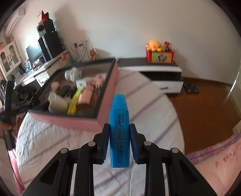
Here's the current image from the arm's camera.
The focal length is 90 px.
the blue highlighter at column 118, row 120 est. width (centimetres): 2.3
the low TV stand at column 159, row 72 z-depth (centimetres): 92.3
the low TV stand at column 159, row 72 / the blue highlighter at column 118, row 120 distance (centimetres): 100.5
